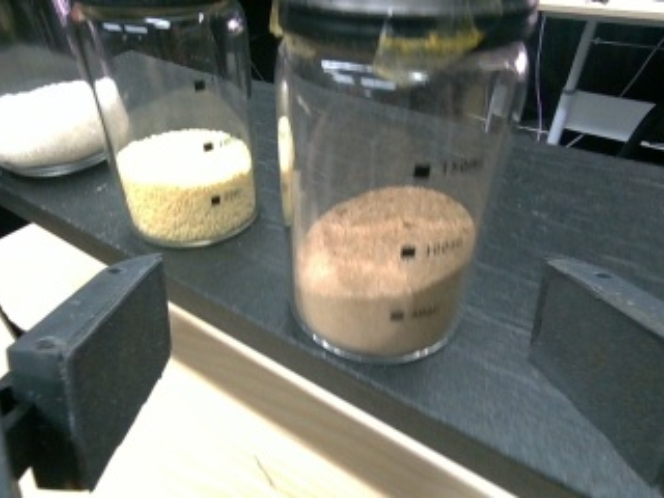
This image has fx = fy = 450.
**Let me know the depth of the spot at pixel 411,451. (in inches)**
13.3 in.

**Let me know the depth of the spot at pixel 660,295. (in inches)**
6.2 in.

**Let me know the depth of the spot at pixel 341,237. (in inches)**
4.4 in.

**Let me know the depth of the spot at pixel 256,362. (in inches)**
15.8 in.

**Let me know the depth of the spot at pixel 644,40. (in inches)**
62.8 in.

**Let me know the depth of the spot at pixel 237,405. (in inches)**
14.4 in.

